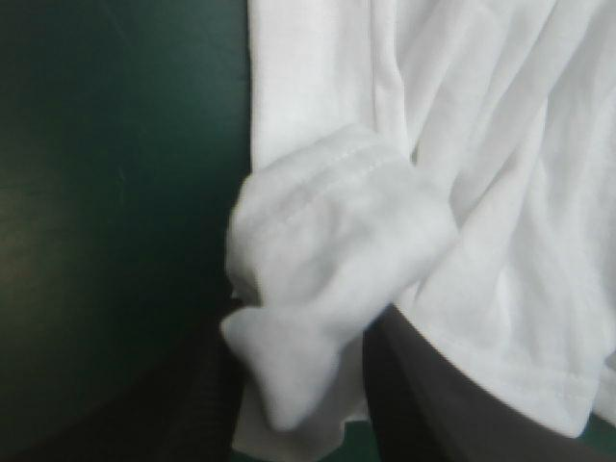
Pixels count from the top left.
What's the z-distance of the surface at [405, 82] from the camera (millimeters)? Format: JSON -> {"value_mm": 146}
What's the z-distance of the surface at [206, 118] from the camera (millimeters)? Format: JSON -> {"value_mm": 141}
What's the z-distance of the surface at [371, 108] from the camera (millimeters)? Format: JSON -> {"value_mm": 144}
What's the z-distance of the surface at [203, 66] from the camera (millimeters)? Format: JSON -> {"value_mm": 139}
